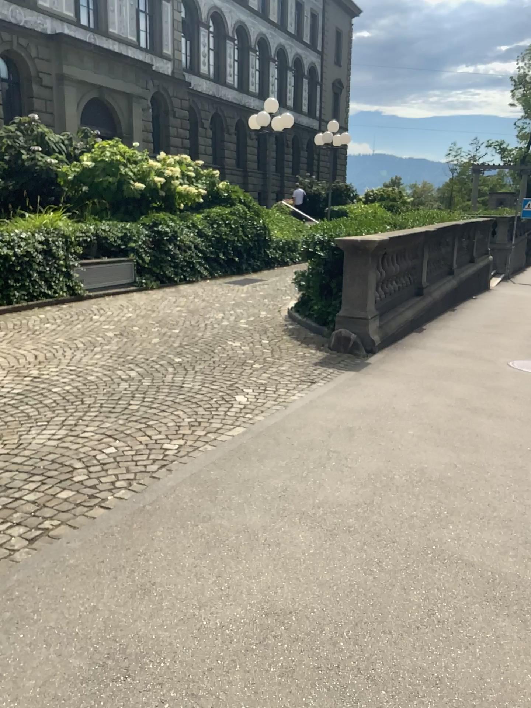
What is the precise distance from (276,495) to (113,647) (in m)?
1.34

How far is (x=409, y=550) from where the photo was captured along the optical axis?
2695mm

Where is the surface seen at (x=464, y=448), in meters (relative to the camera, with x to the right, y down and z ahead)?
(1.38, 0.70, 4.05)

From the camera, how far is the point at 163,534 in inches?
108

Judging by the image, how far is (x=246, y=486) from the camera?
3.28 metres

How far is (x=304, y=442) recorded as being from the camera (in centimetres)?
399

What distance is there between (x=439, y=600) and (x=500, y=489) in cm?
131

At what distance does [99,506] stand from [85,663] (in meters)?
1.15

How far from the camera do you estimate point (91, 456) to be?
3.62 metres

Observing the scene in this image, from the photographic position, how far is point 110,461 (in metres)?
3.56

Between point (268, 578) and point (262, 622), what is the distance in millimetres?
278

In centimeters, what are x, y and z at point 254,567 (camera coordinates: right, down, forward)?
(-4, 94, 250)

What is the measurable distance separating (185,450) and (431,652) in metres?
2.07

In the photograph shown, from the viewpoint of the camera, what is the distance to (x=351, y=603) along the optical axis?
2289mm

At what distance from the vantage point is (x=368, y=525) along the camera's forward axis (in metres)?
2.91

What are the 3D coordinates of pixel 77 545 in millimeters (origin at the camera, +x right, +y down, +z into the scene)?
(-826, 877, 2604)

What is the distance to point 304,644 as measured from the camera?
206 cm

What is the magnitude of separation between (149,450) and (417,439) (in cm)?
185
